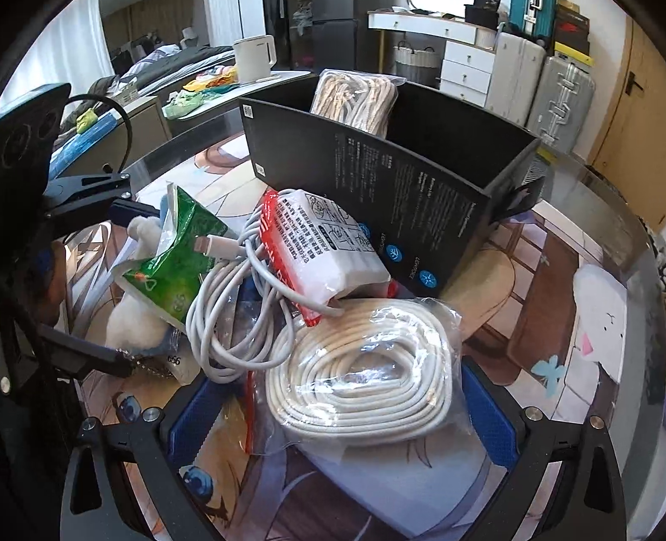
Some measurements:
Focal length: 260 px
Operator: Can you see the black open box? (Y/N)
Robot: Y
